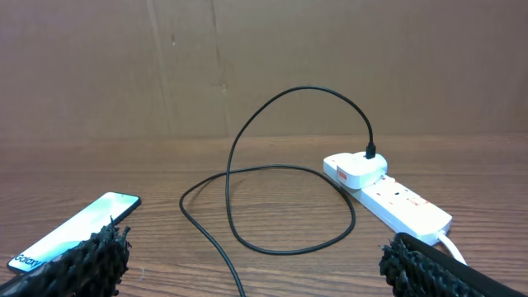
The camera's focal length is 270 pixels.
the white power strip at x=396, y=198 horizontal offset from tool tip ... Right 18 cm
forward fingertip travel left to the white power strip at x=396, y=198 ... 23 cm
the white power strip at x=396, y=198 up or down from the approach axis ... Down
